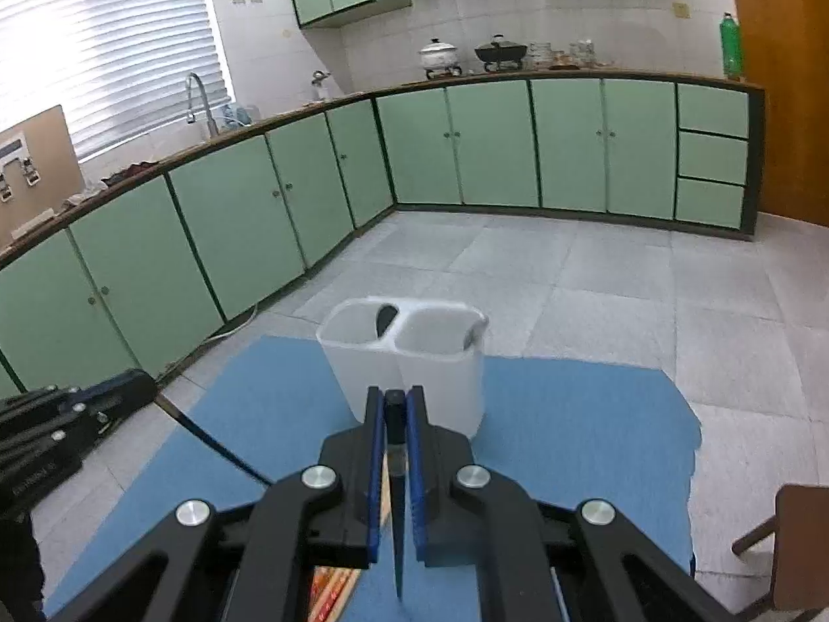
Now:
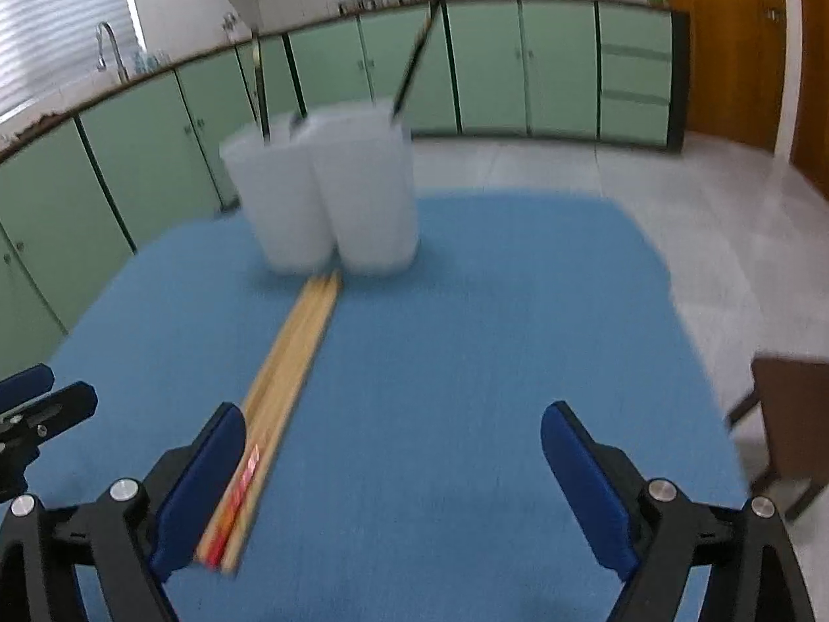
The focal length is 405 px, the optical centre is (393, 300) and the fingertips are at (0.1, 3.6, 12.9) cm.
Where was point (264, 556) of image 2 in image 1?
out of view
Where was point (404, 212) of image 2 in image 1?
[474, 399]
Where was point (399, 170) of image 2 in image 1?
[471, 375]
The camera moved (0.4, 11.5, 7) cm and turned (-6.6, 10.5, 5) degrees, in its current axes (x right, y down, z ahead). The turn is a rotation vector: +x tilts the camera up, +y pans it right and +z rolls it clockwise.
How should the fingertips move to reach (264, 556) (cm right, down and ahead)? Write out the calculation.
Same point in image 1: out of view, so can't triangulate
Estimated depth ≈ 16.6 cm
Right of the camera ≈ -6.5 cm
Down from the camera ≈ 12.8 cm
Offset = (right, down, depth) - fingertips = (-6.5, 12.8, 16.6) - (0.1, 3.6, 12.9) = (-6.6, 9.2, 3.7) cm
Would the fingertips close on that exact spot? no
